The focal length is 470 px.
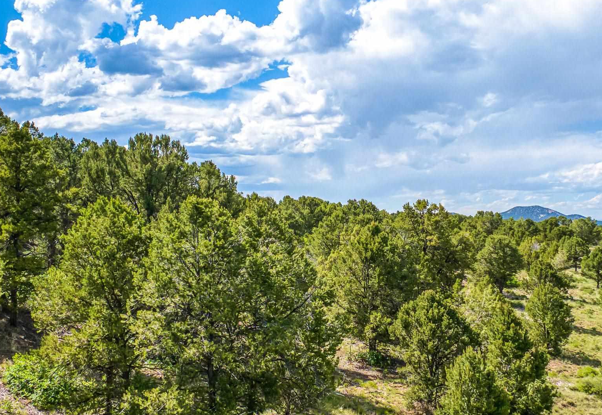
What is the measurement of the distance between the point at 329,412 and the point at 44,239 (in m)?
21.6

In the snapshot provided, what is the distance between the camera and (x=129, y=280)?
59.3ft

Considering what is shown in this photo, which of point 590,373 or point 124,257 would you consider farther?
point 590,373

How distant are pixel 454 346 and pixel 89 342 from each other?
67.7 ft

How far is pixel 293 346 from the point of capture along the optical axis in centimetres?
1662

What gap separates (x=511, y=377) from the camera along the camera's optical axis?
2554 cm

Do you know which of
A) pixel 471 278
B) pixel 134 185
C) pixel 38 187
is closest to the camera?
pixel 38 187

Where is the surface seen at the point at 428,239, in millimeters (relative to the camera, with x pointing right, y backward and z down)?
(12686, -45044, 3360)

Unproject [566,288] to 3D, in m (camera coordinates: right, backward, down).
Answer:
(34.75, -57.06, 10.76)

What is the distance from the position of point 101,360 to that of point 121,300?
2.31 m

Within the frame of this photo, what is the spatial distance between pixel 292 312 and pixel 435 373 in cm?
1585

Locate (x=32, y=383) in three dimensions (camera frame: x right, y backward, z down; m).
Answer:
(-9.36, -17.55, 6.38)

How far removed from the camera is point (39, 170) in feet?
100

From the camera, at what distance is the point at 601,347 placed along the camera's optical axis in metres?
47.8

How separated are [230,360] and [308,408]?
5685mm

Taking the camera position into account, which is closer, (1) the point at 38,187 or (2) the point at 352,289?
(1) the point at 38,187

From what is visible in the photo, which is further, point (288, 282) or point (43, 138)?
point (43, 138)

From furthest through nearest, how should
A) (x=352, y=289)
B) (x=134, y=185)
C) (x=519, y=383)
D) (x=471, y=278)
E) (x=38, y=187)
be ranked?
(x=471, y=278) > (x=134, y=185) > (x=352, y=289) > (x=38, y=187) > (x=519, y=383)

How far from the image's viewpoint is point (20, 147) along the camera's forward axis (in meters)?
30.1

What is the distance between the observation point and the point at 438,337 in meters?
28.1

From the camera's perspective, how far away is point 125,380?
17.2m

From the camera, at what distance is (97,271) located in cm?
1756

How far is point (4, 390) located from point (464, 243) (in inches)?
1511
